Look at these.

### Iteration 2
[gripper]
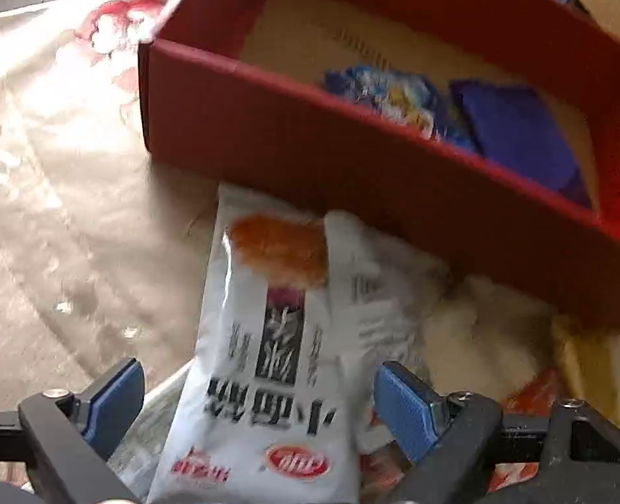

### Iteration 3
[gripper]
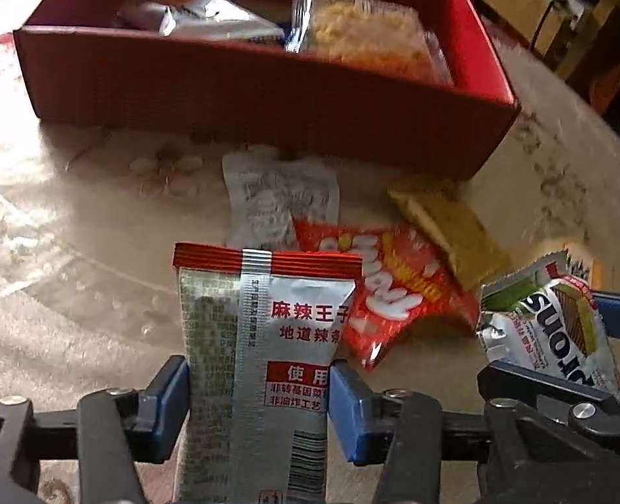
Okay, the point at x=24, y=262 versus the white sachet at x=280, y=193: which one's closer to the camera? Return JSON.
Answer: {"estimate": "point at x=24, y=262"}
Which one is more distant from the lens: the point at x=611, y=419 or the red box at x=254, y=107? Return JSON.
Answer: {"estimate": "red box at x=254, y=107"}
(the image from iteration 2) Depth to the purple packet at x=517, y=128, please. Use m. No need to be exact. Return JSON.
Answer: {"estimate_m": 0.27}
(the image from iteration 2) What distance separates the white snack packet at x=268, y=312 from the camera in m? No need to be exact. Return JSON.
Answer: {"estimate_m": 0.17}
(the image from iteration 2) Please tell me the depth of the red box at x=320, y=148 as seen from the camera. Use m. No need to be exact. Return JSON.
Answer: {"estimate_m": 0.19}
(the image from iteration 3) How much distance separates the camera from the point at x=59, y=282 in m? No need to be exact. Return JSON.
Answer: {"estimate_m": 0.21}
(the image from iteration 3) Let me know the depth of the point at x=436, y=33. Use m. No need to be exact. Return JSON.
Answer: {"estimate_m": 0.36}
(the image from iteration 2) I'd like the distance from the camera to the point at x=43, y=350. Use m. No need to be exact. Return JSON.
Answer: {"estimate_m": 0.17}
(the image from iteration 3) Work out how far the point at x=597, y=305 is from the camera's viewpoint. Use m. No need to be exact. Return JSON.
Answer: {"estimate_m": 0.17}
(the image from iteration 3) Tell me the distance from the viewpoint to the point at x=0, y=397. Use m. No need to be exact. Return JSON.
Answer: {"estimate_m": 0.18}
